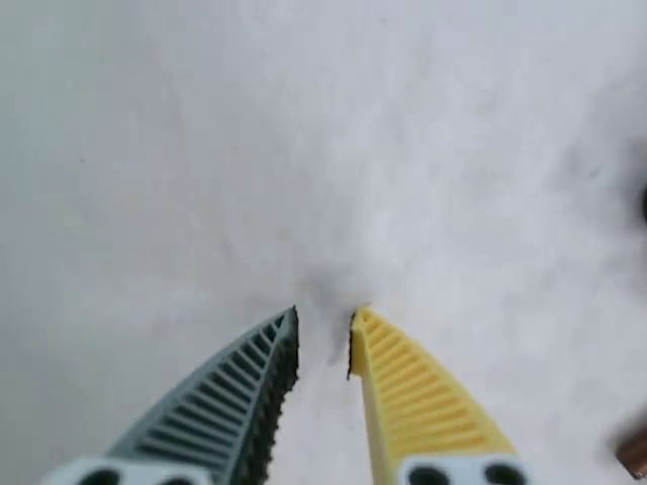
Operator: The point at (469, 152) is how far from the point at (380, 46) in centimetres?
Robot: The distance is about 3.7 centimetres.
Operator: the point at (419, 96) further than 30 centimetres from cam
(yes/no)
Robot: No
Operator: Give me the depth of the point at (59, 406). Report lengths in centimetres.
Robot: It's about 13.9 centimetres away.
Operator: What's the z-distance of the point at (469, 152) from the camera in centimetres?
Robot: Its depth is about 12.6 centimetres.
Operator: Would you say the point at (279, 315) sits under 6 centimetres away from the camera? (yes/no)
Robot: No
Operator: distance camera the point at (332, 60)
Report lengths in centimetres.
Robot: That's 12.2 centimetres.
